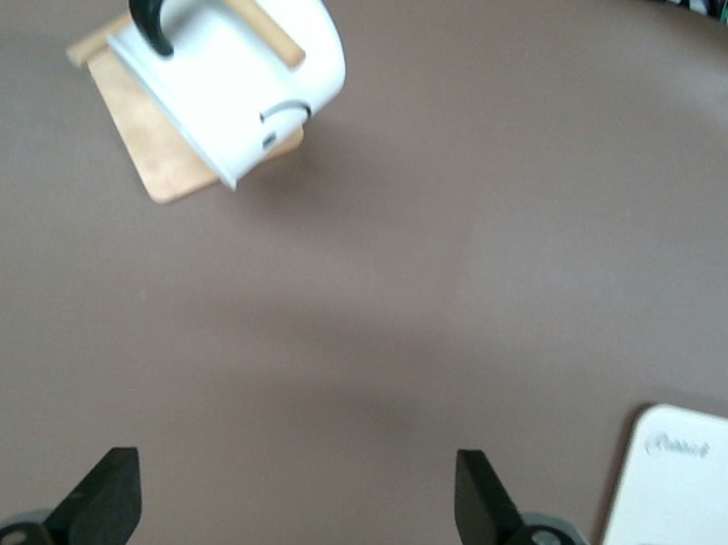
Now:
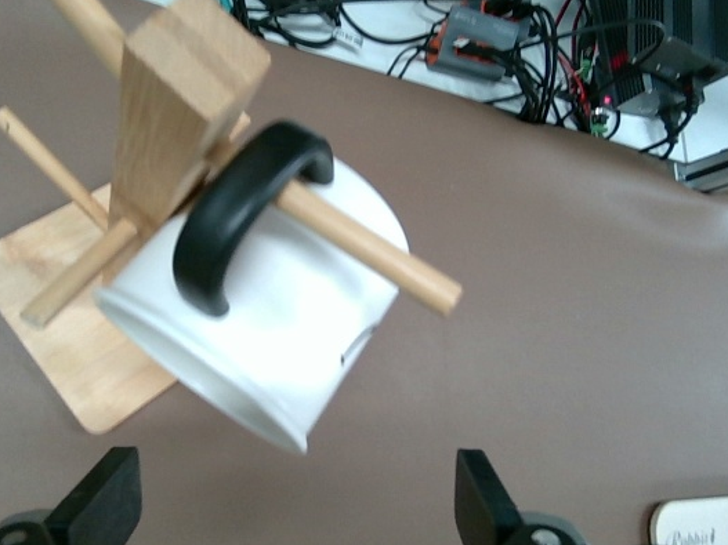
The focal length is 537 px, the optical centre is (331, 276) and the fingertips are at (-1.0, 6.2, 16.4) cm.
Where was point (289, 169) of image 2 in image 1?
out of view
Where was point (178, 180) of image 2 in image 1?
out of view
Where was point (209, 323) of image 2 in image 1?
[159, 61]
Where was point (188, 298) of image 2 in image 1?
[143, 36]
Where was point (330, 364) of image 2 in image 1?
[251, 119]
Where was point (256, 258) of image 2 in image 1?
[199, 21]
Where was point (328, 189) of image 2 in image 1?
out of view
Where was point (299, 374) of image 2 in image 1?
[225, 119]
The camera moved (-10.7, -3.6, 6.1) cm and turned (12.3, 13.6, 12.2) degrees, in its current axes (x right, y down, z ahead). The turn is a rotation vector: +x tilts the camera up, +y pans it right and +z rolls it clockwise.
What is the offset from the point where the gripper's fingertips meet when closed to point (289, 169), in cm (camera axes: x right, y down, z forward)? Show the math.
In image 1: out of view, so can't triangulate
Depth by eye ≈ 14.4 cm
Right of the camera = (x - centre x) · depth / focal length = (289 - 331) · 14.4 / 537 = -1.1 cm
Down from the camera = (y - centre y) · depth / focal length = (169 - 276) · 14.4 / 537 = -2.9 cm
Offset = (right, down, depth) - fingertips = (-1.1, -2.9, 14.4) - (-1.0, 6.2, 16.4) = (-0.1, -9.1, -2.0) cm
Between the fingers? no
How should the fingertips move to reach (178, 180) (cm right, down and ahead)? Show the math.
In image 1: out of view, so can't triangulate
Depth by eye ≈ 16.1 cm
Right of the camera = (x - centre x) · depth / focal length = (178 - 331) · 16.1 / 537 = -4.6 cm
Down from the camera = (y - centre y) · depth / focal length = (180 - 276) · 16.1 / 537 = -2.9 cm
Offset = (right, down, depth) - fingertips = (-4.6, -2.9, 16.1) - (-1.0, 6.2, 16.4) = (-3.6, -9.1, -0.3) cm
Between the fingers? no
